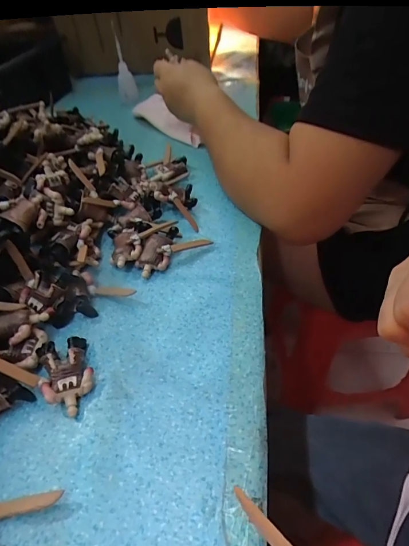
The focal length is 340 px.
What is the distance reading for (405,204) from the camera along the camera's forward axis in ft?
1.58

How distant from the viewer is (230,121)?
39.2 centimetres

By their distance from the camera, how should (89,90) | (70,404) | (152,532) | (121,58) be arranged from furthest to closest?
(89,90) → (121,58) → (70,404) → (152,532)

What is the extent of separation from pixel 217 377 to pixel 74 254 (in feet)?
0.64

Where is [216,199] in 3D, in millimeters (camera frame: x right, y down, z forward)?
(14, -90, 418)

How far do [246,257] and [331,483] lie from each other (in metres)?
0.33

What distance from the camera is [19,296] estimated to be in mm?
306

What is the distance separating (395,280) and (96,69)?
718mm

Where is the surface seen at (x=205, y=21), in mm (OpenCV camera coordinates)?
(2, -448, 613)

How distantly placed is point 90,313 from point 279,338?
859 millimetres

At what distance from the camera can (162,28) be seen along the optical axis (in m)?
0.64

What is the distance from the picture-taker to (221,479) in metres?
0.22

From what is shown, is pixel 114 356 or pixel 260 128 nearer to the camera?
pixel 114 356

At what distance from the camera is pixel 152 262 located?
336mm

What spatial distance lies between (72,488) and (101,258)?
0.700ft

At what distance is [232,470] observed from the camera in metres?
0.22

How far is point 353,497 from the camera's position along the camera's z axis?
1.401ft

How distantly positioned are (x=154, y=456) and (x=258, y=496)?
0.231 feet

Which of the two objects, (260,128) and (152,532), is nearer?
(152,532)

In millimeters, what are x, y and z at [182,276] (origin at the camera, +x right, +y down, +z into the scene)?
(-22, 4, 336)

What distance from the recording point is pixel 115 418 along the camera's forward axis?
0.803 feet

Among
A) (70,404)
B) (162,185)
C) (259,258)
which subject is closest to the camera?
(70,404)

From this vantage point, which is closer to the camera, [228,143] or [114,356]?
[114,356]
